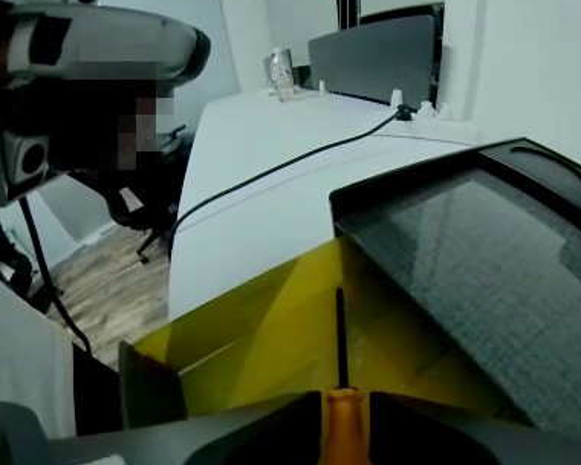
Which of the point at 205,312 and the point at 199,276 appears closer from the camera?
the point at 205,312

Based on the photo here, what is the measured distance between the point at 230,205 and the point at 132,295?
4.889ft

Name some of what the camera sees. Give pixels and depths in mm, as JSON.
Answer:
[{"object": "yellow container", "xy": [230, 340], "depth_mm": 154}]

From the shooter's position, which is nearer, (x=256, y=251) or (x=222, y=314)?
(x=222, y=314)

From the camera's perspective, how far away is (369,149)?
0.389 meters

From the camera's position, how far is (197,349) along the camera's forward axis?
0.146 m

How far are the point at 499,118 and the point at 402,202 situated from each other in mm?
528

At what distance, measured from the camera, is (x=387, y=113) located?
55.8cm

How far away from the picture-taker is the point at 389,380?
0.109 meters

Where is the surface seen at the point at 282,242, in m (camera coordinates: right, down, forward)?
(-0.009, 0.010, 0.237)

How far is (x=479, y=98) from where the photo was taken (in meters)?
0.422

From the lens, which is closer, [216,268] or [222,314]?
[222,314]

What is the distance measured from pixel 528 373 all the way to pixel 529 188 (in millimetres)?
148

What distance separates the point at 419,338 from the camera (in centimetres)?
12.1

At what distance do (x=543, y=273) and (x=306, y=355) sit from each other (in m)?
0.151

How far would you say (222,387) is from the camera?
0.134 metres

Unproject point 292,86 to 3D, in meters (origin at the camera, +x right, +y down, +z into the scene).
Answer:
(-0.012, -0.655, 1.000)

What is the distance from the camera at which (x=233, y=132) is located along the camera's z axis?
2.325 feet
